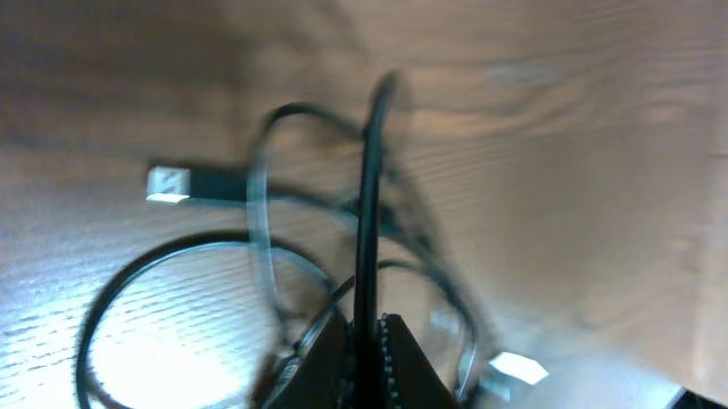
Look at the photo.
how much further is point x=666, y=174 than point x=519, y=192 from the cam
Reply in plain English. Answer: My estimate is 17cm.
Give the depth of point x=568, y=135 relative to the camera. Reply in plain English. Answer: Roughly 32cm from the viewpoint.
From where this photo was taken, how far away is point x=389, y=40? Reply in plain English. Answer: Estimated at 20cm.
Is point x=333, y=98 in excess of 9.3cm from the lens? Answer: Yes
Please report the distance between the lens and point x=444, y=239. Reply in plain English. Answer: Estimated at 25cm.
